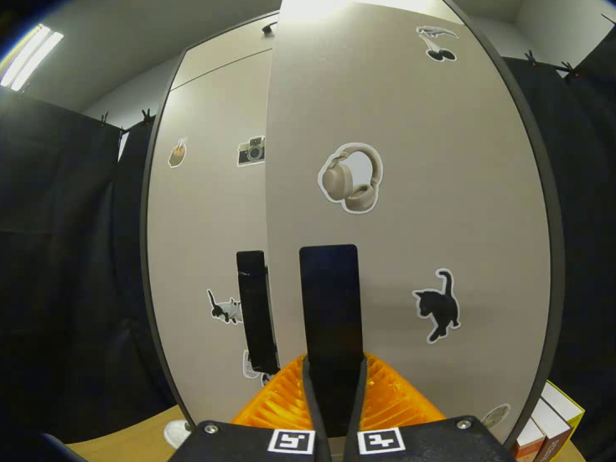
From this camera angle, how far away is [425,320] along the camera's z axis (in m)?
0.163

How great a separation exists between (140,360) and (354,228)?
0.510 m

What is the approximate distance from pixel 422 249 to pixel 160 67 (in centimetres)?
229.9

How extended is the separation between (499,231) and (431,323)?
88 millimetres

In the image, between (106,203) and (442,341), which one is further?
(106,203)

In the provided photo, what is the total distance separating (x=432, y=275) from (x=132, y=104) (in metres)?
1.999

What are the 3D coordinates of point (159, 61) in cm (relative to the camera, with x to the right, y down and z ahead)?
(-124.3, -153.2, 150.7)

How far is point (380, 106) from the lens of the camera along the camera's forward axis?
0.178 m

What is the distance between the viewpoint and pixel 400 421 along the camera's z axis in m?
0.077

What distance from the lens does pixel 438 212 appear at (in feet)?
0.544

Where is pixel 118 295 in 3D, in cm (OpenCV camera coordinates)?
(-34.9, 12.9, 39.0)

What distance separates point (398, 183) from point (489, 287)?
0.107 meters

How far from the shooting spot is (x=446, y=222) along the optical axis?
0.164 meters

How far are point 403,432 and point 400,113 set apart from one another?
21.3cm

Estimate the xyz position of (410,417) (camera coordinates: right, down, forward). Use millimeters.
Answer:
(38, 84, 77)

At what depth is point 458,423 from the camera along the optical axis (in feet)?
0.191

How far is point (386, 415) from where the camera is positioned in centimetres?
8.3

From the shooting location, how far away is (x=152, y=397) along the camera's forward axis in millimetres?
389

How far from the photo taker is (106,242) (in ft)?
1.281
